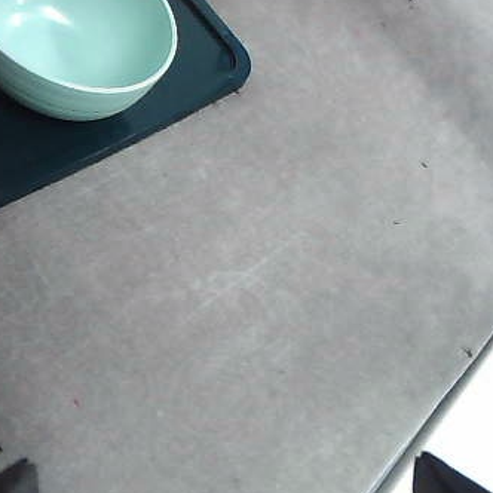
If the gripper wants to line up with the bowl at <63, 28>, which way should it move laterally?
Left
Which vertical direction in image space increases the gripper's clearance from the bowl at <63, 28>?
Down
